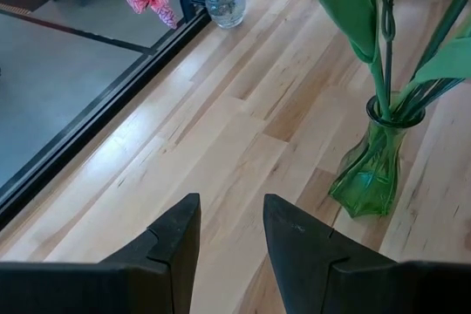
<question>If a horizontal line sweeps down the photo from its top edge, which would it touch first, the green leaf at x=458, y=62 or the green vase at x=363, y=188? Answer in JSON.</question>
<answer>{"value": "the green leaf"}</answer>
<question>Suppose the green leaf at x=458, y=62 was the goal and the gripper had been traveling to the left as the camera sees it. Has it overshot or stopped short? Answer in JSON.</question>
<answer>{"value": "overshot"}</answer>
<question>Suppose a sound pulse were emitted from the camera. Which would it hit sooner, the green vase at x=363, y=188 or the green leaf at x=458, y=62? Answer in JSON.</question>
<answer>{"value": "the green leaf"}</answer>
